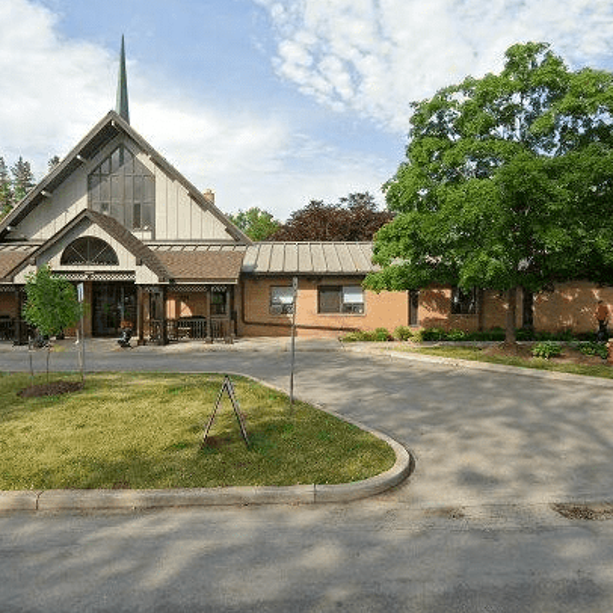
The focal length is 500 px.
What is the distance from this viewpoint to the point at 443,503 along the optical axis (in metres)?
6.12

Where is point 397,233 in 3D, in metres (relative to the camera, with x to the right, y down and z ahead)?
(3.25, -2.65, 17.59)

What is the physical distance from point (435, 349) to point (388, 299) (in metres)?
5.46

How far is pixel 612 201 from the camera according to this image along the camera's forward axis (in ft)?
50.2

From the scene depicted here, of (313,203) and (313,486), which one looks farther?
(313,203)

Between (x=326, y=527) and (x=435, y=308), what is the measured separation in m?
19.9

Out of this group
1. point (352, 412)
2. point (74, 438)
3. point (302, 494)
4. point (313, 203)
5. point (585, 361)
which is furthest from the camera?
point (313, 203)

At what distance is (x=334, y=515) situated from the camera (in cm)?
578

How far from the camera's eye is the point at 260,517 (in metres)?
5.73

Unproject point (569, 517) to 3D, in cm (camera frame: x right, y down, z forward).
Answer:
(300, 238, 583)

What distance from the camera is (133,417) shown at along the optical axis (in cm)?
937

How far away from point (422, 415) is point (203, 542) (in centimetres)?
577

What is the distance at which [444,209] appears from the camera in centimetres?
1570

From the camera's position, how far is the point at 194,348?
20824 millimetres

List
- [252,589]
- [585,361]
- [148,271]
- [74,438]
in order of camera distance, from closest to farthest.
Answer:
[252,589] → [74,438] → [585,361] → [148,271]

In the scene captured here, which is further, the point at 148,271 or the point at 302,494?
the point at 148,271

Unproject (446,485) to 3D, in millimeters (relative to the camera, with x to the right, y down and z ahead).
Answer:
(1814, 2307, 6619)

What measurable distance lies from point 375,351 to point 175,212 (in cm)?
1350

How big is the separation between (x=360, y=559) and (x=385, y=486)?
1.66 metres

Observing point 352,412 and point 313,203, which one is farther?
point 313,203

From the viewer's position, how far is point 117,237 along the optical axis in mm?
21541

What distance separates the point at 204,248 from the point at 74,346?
7888mm

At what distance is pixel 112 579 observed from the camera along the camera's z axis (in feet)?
14.8
